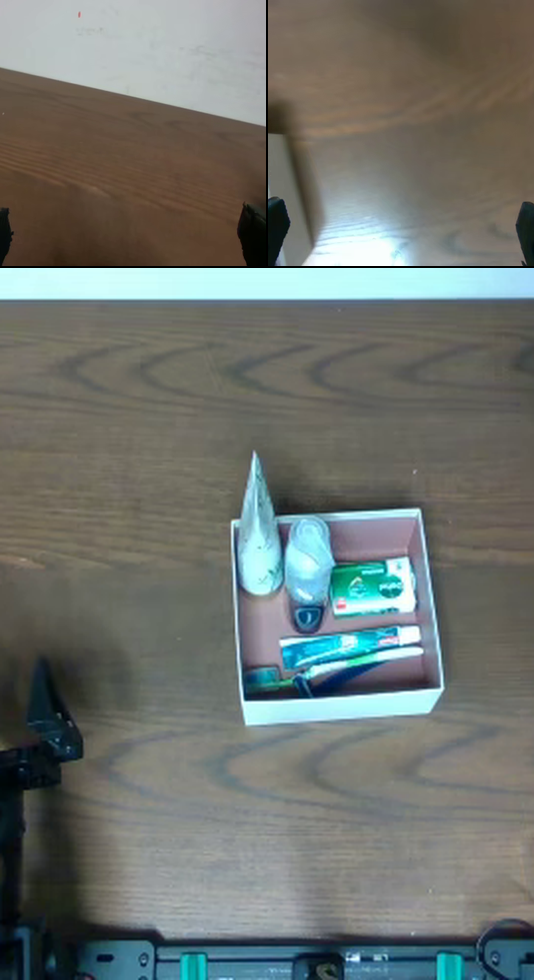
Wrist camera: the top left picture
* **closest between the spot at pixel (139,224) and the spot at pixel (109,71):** The spot at pixel (139,224)
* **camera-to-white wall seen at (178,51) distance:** 55.3cm
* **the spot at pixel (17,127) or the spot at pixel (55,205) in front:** The spot at pixel (55,205)
